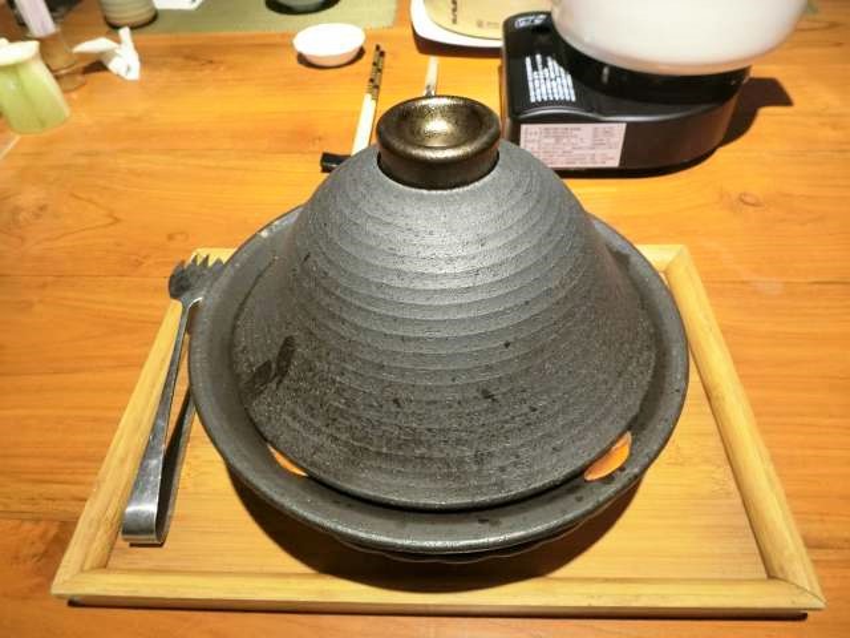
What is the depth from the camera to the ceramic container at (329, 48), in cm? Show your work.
Edges: (292, 43), (364, 43)
Actual span parallel to the image plane: about 8.6 cm
Span in the image = 364 - 292 = 72 px
Focal length: about 610 px
Depth = focal length * actual span / span in the image = 610 * 8.6 / 72 = 72.9 cm
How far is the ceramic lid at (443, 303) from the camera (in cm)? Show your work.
Edges: (304, 203), (580, 469)
Actual span parallel to the image plane: about 18.7 cm
Span in the image = sqrt((580 - 304)^2 + (469 - 203)^2) = 383 px
Depth = focal length * actual span / span in the image = 610 * 18.7 / 383 = 29.8 cm
